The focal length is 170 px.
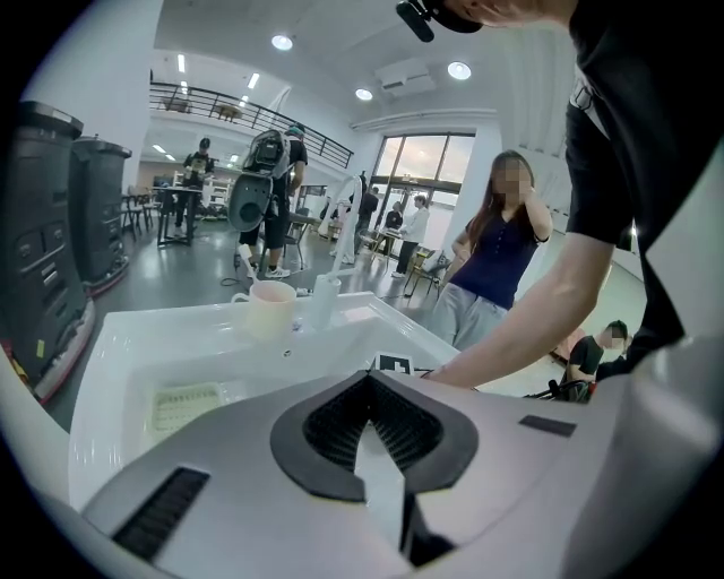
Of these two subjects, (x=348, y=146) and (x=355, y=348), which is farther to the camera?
(x=348, y=146)

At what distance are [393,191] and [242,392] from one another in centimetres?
617.9

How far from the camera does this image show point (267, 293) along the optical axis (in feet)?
0.990

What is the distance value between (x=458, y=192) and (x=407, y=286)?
10.783 feet

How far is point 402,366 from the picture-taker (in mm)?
260

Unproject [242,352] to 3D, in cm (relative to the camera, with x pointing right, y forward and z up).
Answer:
(-20.8, 24.8, -11.4)

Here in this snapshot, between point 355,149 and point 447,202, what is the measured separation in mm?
4259

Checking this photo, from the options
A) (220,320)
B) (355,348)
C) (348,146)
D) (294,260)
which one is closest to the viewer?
(220,320)

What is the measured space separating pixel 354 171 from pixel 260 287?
7051 millimetres

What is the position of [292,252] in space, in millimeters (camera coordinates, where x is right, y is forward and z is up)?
(-1190, 2717, 564)

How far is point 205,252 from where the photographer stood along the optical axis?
167.3cm

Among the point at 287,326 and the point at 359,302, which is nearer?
the point at 287,326

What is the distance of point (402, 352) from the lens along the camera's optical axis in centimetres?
45.5

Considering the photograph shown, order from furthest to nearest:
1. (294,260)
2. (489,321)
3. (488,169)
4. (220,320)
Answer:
1. (488,169)
2. (294,260)
3. (489,321)
4. (220,320)

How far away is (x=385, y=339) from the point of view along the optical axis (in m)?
0.488

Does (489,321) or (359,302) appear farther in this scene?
(489,321)

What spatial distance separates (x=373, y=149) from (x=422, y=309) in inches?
238.31

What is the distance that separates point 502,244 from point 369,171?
626.1 cm

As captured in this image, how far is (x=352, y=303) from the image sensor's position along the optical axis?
0.523 meters

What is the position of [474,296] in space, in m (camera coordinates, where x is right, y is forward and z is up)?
(0.519, 0.716, -0.049)

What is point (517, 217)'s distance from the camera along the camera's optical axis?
1.852ft

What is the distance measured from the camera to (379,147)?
5.202 m

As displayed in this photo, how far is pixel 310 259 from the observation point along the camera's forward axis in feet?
8.818
